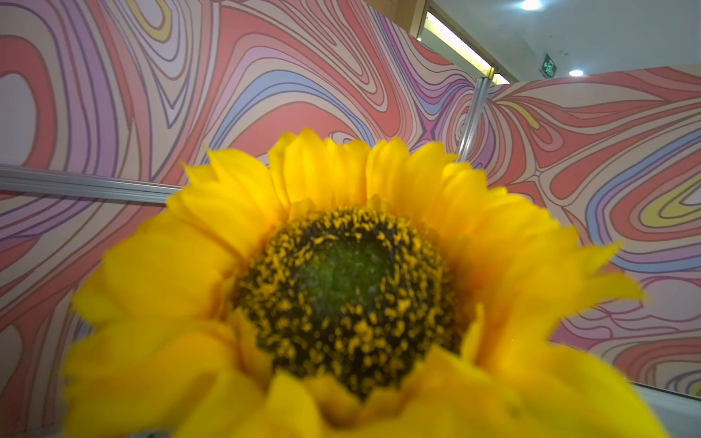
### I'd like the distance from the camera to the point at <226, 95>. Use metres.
The point at <226, 95> appears at a camera distance of 0.505 metres.

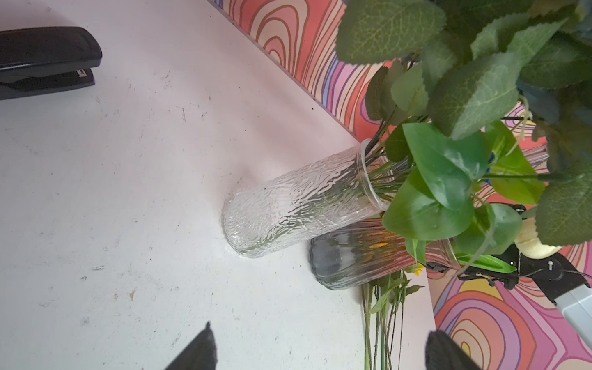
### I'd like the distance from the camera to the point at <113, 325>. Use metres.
The point at <113, 325> appears at a camera distance of 0.243 metres.

